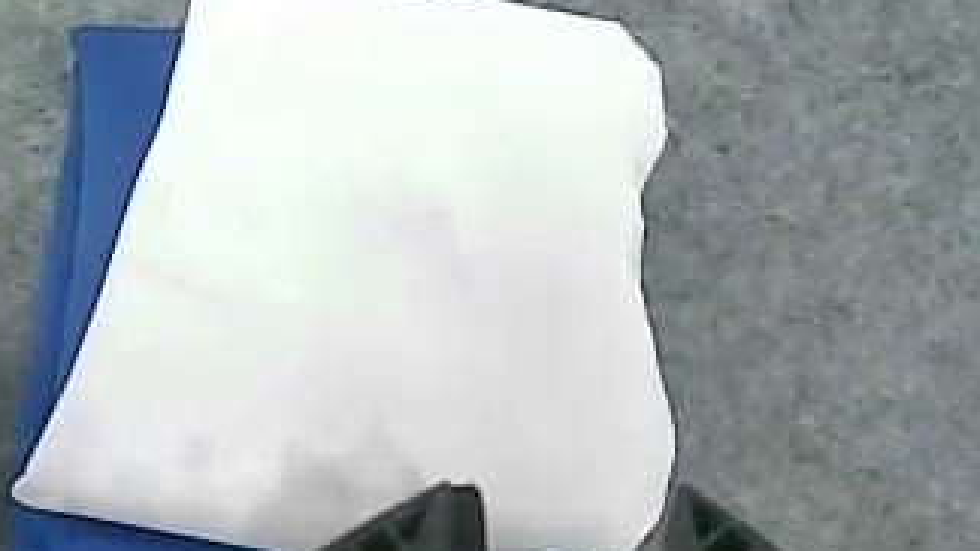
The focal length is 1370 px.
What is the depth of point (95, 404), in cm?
28.5
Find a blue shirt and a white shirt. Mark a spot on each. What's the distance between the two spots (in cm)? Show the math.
Blue shirt: at (119, 149), depth ≈ 32.2 cm
White shirt: at (382, 286), depth ≈ 30.5 cm
Difference in the image plane ≈ 7.1 cm
Depth difference = 32.2 − 30.5 = 1.7 cm
Straight-line distance = √(difference in the image plane² + depth difference²) = √(7.1² + 1.7²) = 7.3 cm
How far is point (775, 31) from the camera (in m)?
0.394
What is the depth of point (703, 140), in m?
0.377
